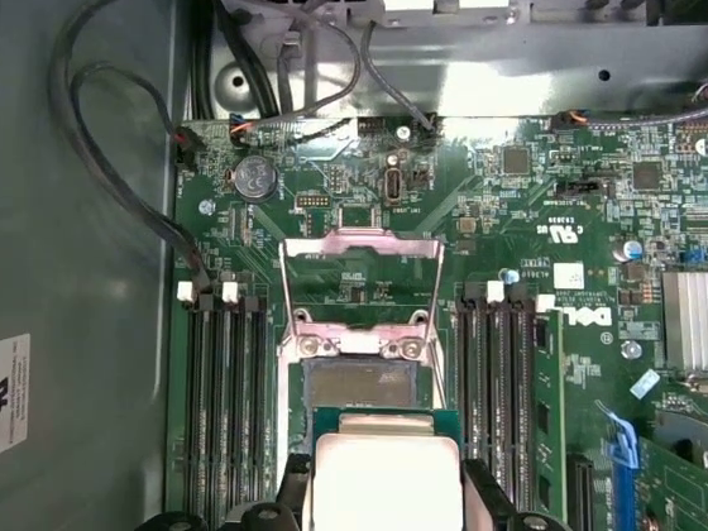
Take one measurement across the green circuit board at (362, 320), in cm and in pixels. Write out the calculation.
Real span ≈ 22.3 cm
Edge pixels: (172, 317), (662, 326)
Apparent span = √((662 − 172)² + (326 − 317)²) = 490 px
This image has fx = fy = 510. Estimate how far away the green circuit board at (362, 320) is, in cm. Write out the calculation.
Depth = focal length × real span ÷ apparent span = 510 × 22.3 ÷ 490 = 23.2 cm
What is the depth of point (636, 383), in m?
0.22
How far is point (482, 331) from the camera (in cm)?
22.3
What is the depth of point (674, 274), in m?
0.22
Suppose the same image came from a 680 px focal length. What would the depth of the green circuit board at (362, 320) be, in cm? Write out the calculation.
Depth = focal length × real span ÷ apparent span = 680 × 22.3 ÷ 490 = 30.9 cm
